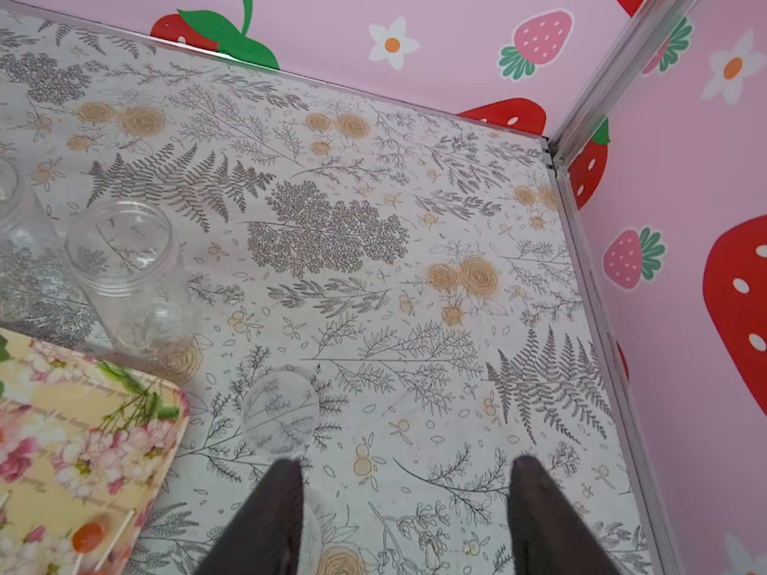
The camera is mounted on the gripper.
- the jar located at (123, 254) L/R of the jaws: left
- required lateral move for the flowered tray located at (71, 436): left
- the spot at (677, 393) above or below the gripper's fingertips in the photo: above
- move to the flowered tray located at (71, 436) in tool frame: 214 mm left, 145 mm down, 134 mm forward
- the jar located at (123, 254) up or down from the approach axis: down
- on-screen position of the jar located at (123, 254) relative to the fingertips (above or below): above
